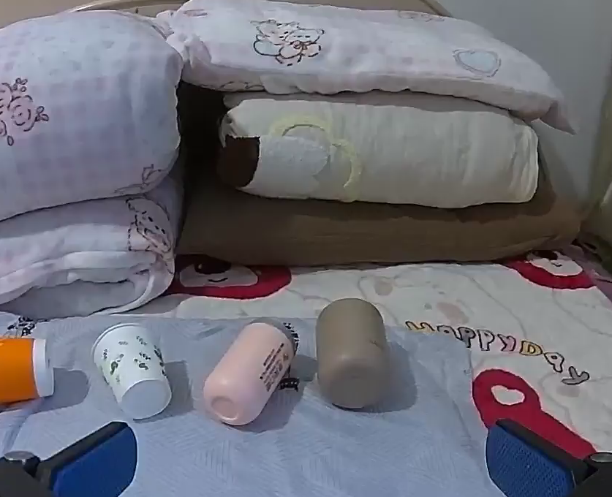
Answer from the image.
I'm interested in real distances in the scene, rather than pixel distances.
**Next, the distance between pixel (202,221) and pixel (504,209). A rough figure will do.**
48 centimetres

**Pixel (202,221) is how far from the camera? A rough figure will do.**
78 centimetres

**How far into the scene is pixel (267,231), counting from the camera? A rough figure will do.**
79 centimetres

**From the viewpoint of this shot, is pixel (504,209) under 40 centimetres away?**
No

